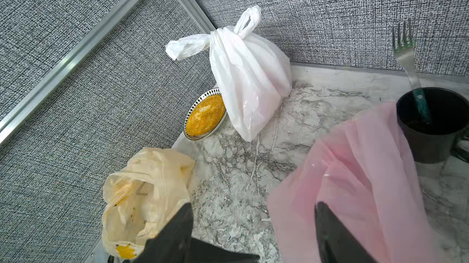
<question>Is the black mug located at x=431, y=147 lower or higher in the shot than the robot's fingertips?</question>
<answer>higher</answer>
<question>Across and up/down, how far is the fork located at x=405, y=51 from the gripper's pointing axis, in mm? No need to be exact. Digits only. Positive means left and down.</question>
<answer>-227, -39</answer>
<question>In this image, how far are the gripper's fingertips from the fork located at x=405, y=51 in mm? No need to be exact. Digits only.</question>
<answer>320</answer>
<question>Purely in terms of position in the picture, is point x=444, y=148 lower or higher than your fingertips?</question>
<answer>higher</answer>
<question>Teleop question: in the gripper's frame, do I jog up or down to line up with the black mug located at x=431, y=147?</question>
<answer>down</answer>
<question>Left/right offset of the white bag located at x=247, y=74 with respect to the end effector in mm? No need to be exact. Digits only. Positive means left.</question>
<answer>18</answer>
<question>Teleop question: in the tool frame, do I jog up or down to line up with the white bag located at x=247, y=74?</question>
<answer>down</answer>
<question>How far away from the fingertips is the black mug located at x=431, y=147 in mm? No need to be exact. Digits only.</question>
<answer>318</answer>
